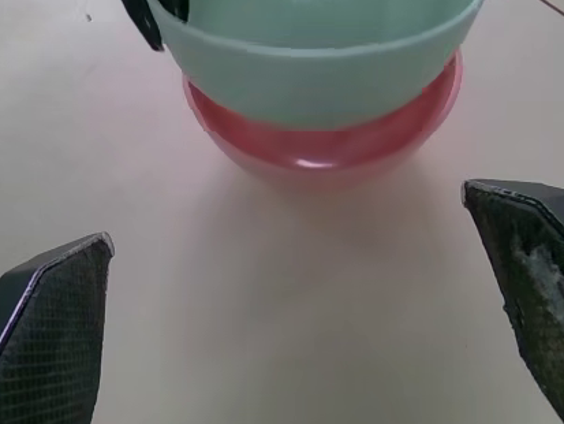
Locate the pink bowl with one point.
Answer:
[322, 134]

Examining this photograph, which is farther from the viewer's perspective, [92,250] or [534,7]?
[534,7]

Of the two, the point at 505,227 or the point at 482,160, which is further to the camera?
the point at 482,160

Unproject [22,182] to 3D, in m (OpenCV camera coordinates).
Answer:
(-0.134, -0.015, 0.268)

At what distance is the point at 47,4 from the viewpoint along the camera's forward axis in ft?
1.084

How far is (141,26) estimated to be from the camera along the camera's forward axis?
201mm

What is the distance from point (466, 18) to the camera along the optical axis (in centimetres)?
16.1

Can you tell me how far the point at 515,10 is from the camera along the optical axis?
0.322 m

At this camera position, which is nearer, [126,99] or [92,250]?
[92,250]

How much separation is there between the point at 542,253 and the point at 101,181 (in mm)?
226

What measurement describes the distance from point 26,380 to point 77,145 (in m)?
0.231

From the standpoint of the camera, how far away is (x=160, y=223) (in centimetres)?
25.1

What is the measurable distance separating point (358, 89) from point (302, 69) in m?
0.024

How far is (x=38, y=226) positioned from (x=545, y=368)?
0.237 m

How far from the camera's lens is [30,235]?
0.836 ft

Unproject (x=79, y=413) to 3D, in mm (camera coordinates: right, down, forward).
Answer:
(-30, 30, 78)

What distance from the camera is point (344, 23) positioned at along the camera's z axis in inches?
9.01

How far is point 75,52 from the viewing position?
0.310 m
